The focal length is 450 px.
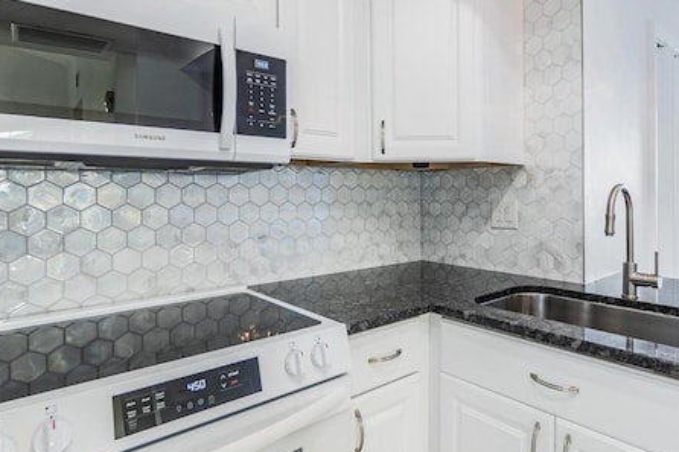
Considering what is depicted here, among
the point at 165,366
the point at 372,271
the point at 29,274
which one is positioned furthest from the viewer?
the point at 372,271

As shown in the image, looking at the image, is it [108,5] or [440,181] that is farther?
[440,181]

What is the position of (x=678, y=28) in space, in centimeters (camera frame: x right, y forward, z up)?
(199, 236, 116)

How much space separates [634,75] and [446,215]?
1071mm

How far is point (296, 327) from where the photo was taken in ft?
3.77

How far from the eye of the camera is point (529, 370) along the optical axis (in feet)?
3.89

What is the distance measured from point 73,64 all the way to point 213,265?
0.78 meters

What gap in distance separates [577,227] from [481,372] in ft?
2.32

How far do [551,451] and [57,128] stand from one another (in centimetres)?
139

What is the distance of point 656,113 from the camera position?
199 cm

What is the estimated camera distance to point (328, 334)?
3.69 feet

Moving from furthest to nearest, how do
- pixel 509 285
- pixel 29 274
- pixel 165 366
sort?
pixel 509 285, pixel 29 274, pixel 165 366

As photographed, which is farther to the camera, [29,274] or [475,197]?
[475,197]

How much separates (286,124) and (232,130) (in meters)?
0.17

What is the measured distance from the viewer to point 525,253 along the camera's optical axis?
179 centimetres

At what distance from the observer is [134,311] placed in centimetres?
140

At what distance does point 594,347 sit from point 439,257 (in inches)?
45.9

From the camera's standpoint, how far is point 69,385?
87 centimetres

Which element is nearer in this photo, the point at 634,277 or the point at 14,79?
the point at 14,79

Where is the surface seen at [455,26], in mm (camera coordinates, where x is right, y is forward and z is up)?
(428, 1572, 728)

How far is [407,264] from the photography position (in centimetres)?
215

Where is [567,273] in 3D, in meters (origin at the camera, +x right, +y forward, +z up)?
(0.89, 1.65, -0.18)

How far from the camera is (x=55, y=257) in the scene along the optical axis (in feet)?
4.54
